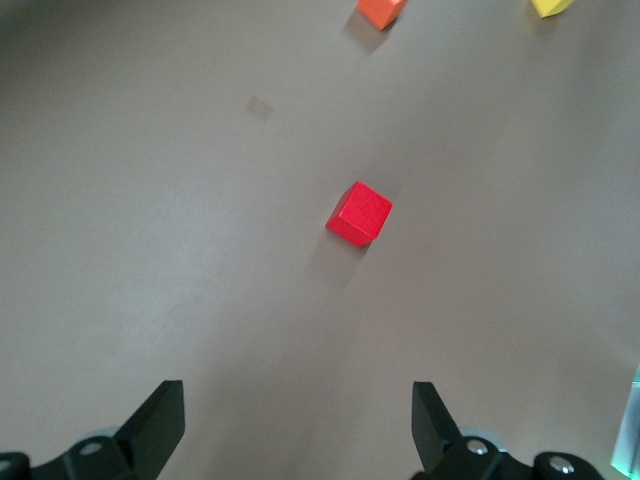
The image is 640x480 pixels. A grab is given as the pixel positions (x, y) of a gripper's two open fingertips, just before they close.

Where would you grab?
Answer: [[327, 203], [381, 235]]

